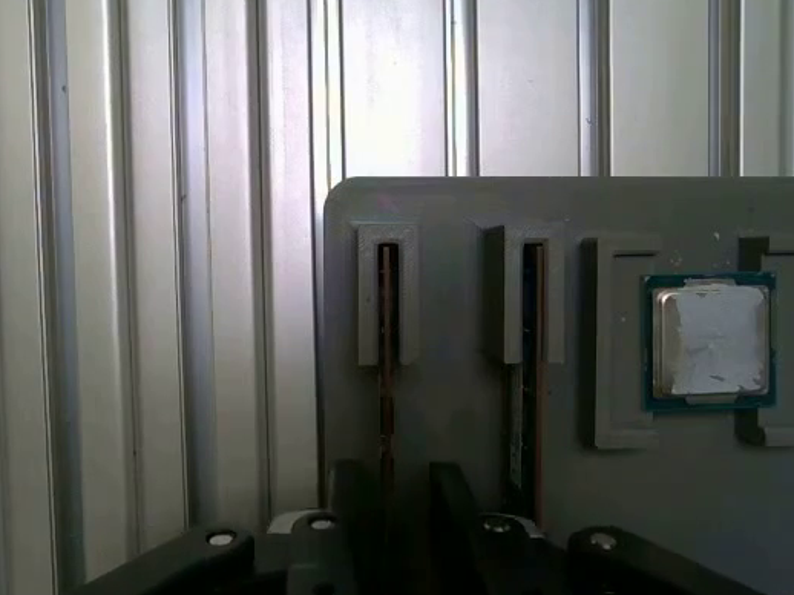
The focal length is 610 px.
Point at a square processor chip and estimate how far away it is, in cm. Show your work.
Location: (708, 355)
Opposite edges: (709, 275), (709, 407)
Span in the image = 407 - 275 = 132 px
True span ≈ 3.6 cm
Distance from the camera = focal length × true span / span in the image = 610 × 3.6 / 132 = 16.6 cm
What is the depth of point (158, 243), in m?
0.176
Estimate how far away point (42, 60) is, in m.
0.173
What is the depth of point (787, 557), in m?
0.175
